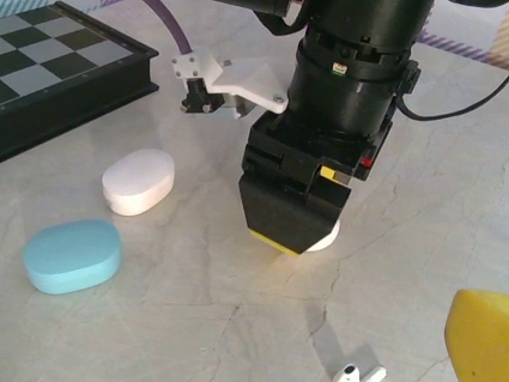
If the light blue charging case seen at <70, 258> is the target, which direction of camera turn would correct the aim, left or right?
left
If the robot grabbed at the view's centre and missed the light blue charging case seen at <70, 258>, which way should the next attempt move, right or left?
left
